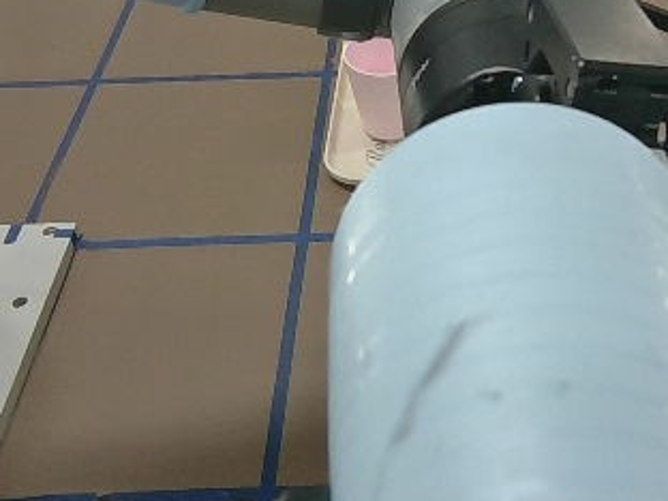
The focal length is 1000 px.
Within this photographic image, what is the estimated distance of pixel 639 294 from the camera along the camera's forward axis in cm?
15.0

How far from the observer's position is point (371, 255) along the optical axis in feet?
0.565

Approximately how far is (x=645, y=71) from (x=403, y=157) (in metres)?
0.120

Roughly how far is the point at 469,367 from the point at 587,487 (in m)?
0.025

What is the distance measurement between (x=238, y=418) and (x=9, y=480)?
0.153 metres

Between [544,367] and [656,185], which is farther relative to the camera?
[656,185]

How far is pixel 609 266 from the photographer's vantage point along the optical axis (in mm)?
152

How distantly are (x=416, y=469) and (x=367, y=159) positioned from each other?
0.773 m

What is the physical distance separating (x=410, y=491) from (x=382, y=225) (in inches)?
2.14

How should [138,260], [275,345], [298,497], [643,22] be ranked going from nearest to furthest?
[298,497] → [643,22] → [275,345] → [138,260]

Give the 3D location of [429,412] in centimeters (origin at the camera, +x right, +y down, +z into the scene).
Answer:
(1.3, 2.3, 14.1)

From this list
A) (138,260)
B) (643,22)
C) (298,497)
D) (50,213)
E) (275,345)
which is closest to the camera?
(298,497)

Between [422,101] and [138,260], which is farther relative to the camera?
[138,260]

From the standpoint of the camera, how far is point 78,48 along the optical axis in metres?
1.096

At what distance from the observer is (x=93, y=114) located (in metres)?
1.005

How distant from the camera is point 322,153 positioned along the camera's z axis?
3.025ft

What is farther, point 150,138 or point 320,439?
point 150,138

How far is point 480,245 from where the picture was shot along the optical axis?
0.158 metres

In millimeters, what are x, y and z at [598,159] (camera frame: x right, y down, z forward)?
(47, -16, 172)

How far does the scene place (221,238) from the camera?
2.806 ft

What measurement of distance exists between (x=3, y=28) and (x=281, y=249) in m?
0.505

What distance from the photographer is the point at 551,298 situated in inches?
5.79

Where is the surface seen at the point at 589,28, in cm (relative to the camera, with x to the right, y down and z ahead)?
(7.2, -6.3, 27.4)
